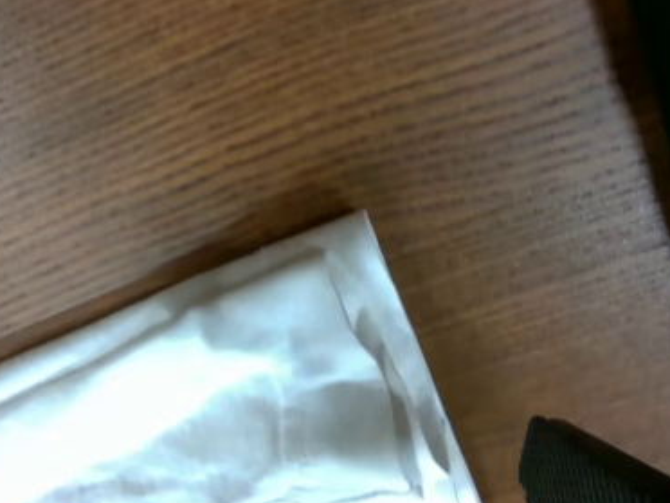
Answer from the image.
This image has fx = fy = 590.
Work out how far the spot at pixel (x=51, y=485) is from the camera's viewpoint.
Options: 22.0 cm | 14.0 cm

14.0 cm

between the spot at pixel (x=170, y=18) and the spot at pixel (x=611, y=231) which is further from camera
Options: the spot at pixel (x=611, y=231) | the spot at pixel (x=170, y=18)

the spot at pixel (x=611, y=231)

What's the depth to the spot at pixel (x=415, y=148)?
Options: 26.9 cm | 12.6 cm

12.6 cm

